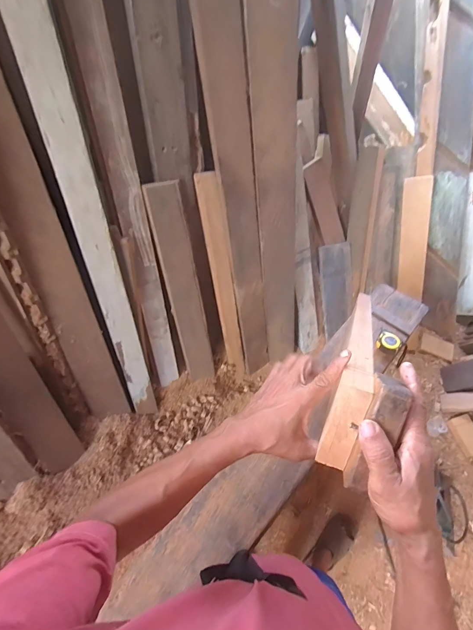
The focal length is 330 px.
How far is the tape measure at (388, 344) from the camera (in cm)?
99.6
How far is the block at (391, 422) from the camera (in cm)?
35.0
